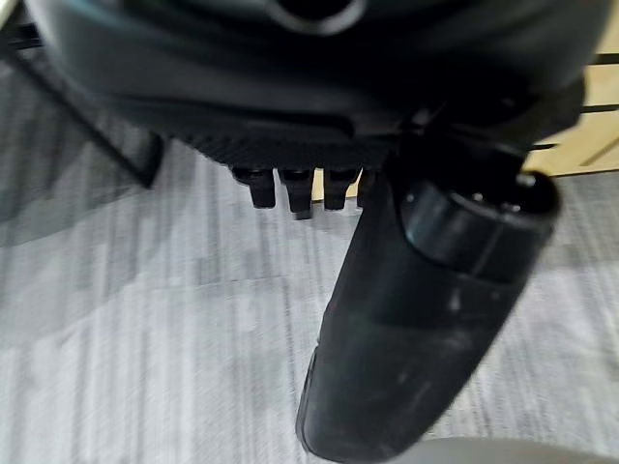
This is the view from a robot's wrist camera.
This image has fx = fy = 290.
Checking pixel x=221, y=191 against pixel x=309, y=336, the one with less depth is pixel x=309, y=336.
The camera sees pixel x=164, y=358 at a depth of 57.8 centimetres.
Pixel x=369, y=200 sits 6.3 centimetres from the camera.
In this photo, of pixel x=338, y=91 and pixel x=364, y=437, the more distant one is pixel x=364, y=437.
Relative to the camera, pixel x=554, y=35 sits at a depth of 4.3 centimetres.
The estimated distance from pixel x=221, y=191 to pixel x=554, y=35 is 70.8 centimetres.
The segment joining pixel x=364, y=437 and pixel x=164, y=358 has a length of 61.8 centimetres.
